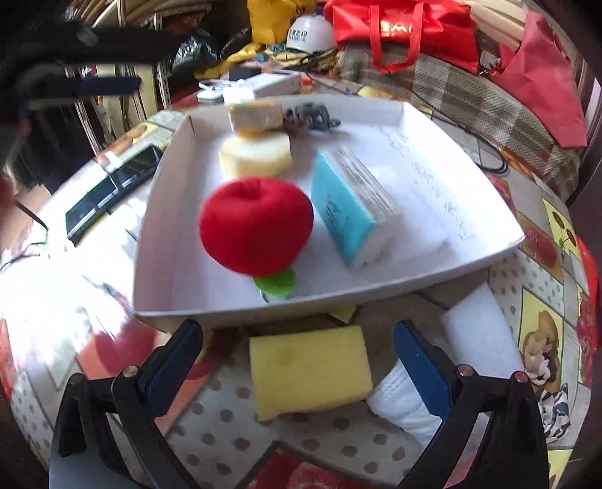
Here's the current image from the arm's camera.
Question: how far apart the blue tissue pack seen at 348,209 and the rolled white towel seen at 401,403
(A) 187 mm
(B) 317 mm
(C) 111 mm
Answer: C

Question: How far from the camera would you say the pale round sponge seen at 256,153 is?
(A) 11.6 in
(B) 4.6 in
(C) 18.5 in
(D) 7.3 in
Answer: D

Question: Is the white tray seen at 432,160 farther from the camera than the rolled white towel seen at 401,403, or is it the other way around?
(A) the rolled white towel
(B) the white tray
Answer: B

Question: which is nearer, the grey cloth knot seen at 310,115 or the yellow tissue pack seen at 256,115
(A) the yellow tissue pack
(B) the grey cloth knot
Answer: A

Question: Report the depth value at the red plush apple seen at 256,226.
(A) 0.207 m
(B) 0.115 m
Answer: B

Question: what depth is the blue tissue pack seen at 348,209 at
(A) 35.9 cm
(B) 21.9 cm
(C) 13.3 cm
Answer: C

